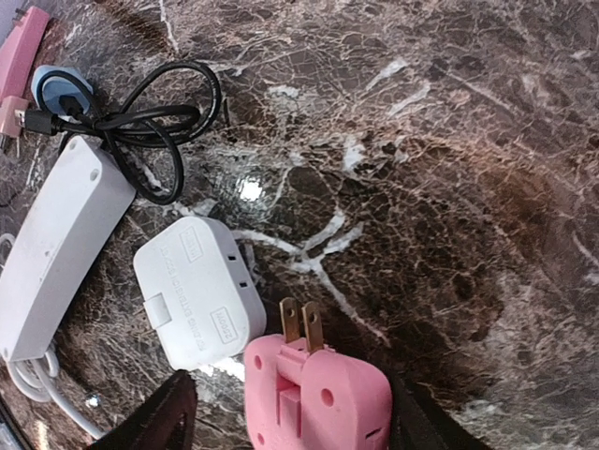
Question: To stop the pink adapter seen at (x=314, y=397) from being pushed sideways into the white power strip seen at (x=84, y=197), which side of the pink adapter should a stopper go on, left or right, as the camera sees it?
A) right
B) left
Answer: B

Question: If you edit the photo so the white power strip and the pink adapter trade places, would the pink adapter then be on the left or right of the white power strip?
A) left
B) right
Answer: A

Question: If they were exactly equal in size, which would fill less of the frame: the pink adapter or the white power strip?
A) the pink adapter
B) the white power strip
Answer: B

